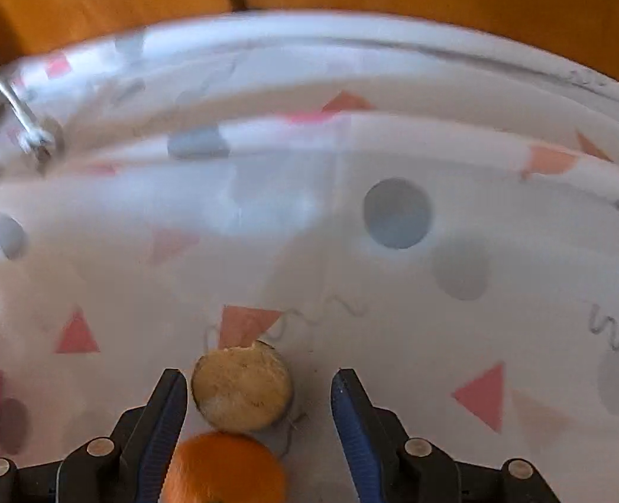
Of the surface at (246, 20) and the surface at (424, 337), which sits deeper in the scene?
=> the surface at (246, 20)
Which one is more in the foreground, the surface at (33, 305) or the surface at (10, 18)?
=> the surface at (33, 305)
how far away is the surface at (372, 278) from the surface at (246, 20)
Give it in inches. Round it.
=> 8 inches
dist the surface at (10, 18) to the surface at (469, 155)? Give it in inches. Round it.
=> 17 inches
